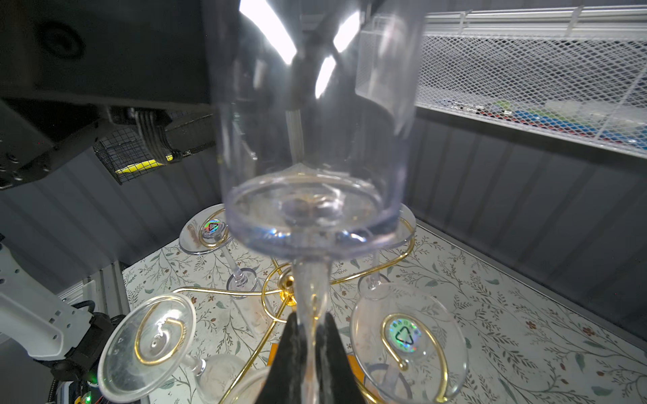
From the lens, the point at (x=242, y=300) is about 553 millimetres away.
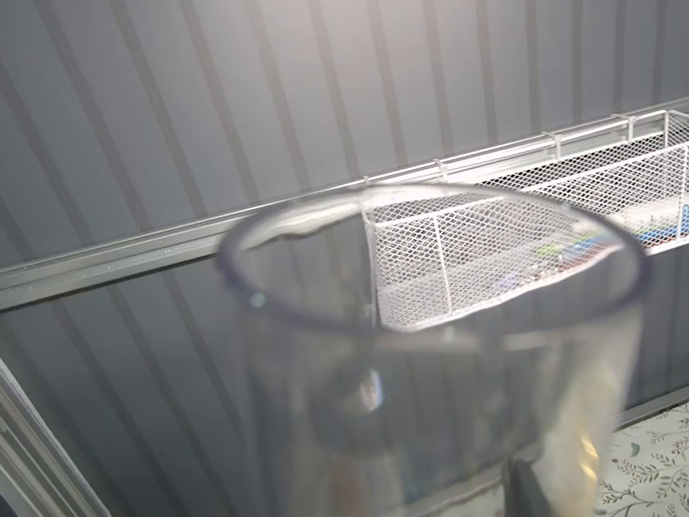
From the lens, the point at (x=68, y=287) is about 464 millimetres away.
